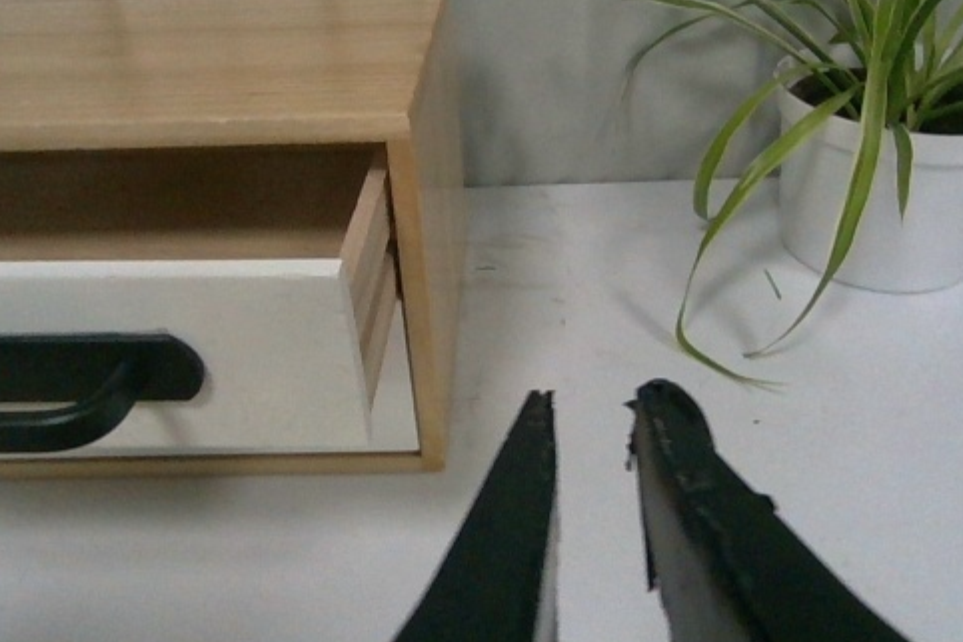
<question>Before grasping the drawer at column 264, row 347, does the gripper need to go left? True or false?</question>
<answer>True.</answer>
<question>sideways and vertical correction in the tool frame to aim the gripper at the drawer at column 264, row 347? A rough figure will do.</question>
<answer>Left by 3 inches, then down by 4 inches.</answer>
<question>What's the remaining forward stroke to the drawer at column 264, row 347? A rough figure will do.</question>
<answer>Around 5 inches.</answer>
